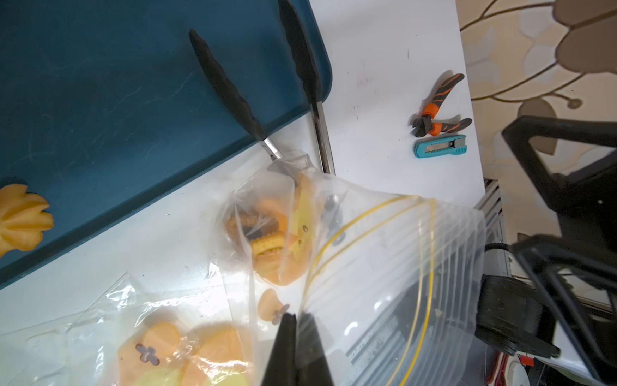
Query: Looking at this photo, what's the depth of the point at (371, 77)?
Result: 322 mm
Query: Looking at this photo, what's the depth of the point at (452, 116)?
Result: 437 mm
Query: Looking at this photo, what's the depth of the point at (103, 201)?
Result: 170 mm
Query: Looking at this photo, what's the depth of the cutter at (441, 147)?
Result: 410 mm
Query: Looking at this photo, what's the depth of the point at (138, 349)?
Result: 190 mm
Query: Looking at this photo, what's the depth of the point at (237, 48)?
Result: 217 mm
